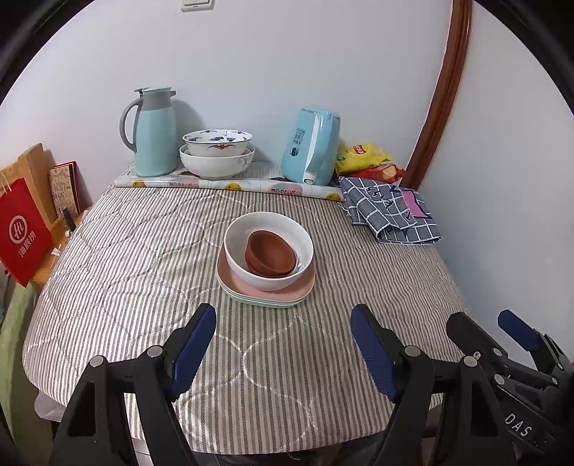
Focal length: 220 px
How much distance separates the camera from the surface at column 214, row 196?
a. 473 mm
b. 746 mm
a
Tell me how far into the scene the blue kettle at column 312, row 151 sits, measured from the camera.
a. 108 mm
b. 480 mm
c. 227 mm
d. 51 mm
b
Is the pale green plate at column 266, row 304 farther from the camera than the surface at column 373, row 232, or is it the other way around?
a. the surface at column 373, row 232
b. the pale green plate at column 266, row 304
a
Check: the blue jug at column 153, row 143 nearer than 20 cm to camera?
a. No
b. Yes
a
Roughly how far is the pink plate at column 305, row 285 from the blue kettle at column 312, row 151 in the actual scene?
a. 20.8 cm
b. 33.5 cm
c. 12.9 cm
b
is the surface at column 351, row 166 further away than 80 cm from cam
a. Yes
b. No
b
